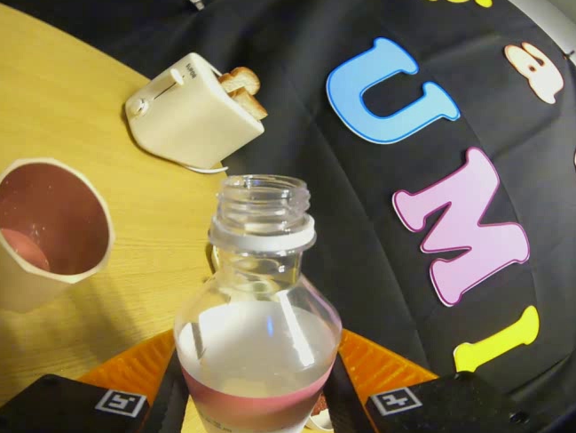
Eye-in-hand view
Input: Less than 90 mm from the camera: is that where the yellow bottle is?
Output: Yellow bottle not found.
Input: What is the depth value of the bottle? Measure in mm.
Output: 87
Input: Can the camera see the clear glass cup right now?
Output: No.
Input: How far off is the surface at x=328, y=250 from the surface at x=65, y=198? Measure in mm.
Output: 612
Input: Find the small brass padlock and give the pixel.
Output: Not in frame.
Input: Distance, the surface at x=323, y=124 to the surface at x=90, y=399? Measure in mm.
Output: 745
Input: Find which of the surface at x=305, y=294 and the cup lies farther from the camera.
Output: cup
